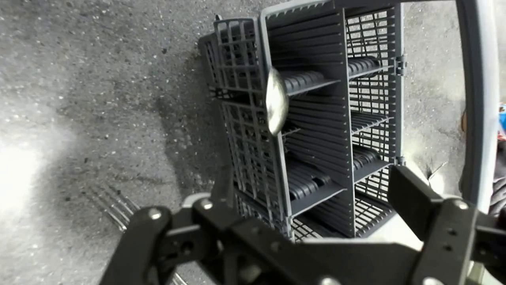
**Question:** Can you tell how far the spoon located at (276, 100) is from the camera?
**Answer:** Approx. 17.3 cm

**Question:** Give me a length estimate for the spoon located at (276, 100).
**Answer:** Approx. 3.9 cm

